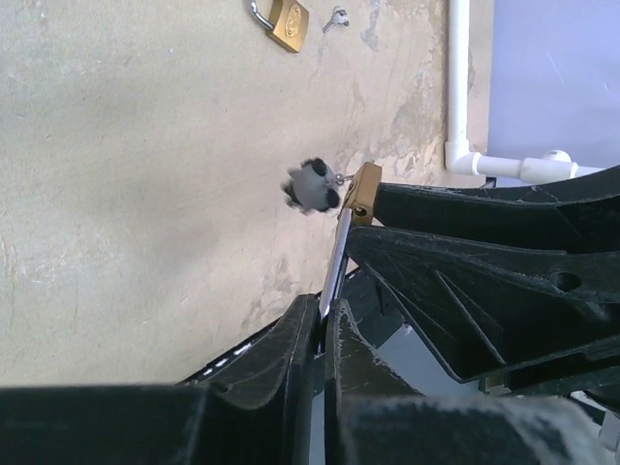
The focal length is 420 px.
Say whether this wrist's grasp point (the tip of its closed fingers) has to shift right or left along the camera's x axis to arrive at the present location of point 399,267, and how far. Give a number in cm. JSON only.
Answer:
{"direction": "right", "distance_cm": 3.1}

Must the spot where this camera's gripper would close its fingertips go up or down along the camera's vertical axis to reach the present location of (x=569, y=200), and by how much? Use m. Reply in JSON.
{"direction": "up", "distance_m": 0.038}

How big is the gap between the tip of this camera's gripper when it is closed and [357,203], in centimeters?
4.1

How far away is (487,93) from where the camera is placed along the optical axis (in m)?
0.689

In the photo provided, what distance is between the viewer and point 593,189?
155mm

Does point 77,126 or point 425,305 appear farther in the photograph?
point 77,126

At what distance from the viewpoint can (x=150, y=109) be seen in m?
0.281

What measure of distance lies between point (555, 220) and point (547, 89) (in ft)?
2.064

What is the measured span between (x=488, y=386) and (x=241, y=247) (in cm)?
23.5

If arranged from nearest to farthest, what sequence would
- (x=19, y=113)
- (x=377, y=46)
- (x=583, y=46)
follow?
(x=19, y=113), (x=377, y=46), (x=583, y=46)

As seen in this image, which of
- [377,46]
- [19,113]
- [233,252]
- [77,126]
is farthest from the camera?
[377,46]

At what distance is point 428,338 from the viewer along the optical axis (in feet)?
0.561

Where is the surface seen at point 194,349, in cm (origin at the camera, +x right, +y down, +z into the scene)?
(-9.2, 9.3, 34.0)

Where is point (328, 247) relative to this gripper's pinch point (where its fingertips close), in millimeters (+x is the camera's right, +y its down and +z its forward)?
(16, -10, 296)

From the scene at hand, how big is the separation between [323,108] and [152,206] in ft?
0.621

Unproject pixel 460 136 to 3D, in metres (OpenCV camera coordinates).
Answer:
(0.216, -0.138, 0.579)

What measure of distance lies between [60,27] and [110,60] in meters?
0.028

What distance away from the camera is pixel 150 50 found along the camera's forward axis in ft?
0.899

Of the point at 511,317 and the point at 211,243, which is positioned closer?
the point at 511,317

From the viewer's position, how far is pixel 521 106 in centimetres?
69.4

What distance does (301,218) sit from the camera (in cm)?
40.5

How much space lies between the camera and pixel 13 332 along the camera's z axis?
9.71 inches

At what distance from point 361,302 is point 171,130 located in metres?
0.301

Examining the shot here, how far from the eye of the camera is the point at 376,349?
1.783 ft

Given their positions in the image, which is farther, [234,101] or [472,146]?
[472,146]

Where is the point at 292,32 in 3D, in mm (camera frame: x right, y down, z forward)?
(-14, -162, 341)

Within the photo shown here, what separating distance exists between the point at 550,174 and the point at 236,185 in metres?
0.405
